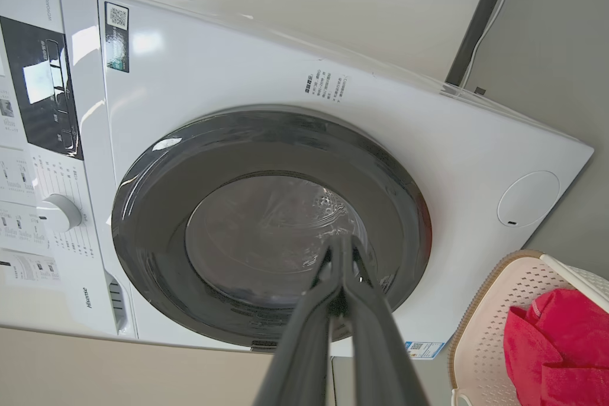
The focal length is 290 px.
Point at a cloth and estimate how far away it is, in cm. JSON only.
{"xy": [569, 356], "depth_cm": 36.9}
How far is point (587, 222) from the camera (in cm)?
44.8
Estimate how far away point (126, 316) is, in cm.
53.8
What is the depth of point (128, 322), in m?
0.547
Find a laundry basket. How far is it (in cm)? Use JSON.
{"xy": [529, 273], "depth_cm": 41.4}
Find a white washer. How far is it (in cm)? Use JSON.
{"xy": [227, 116], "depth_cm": 31.2}
